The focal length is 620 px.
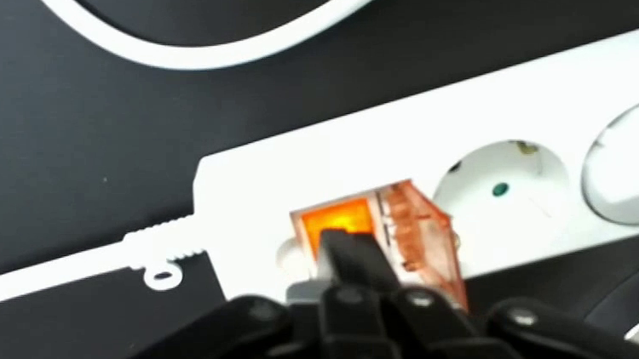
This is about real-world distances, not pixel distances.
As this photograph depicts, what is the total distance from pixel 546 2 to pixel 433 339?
0.132 meters

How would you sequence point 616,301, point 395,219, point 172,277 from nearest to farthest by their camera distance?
point 395,219 → point 172,277 → point 616,301

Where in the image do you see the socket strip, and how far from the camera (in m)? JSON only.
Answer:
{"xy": [430, 135], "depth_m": 0.184}

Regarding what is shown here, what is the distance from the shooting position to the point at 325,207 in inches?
7.08

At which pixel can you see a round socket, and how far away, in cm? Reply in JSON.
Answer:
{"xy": [503, 194], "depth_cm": 19.6}

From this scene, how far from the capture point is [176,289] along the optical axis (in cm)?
23.1

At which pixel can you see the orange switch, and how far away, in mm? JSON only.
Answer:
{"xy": [339, 213], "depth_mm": 181}

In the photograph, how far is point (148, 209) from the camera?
0.215m

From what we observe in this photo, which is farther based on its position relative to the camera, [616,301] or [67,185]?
[616,301]

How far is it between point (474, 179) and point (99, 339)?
152 mm

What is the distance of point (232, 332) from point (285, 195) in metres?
0.071

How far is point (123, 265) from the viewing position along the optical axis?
8.61 inches

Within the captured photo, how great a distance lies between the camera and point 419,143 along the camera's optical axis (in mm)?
183

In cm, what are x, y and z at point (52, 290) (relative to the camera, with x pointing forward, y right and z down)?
(22.4, -10.1, 4.2)

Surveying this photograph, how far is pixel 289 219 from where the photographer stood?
178 millimetres

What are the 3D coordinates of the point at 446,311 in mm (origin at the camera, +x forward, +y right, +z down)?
(128, 25, 26)

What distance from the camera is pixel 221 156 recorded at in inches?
8.18

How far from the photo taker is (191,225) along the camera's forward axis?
21.4cm

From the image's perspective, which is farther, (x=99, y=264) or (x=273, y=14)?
(x=99, y=264)

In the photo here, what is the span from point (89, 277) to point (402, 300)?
13.9cm
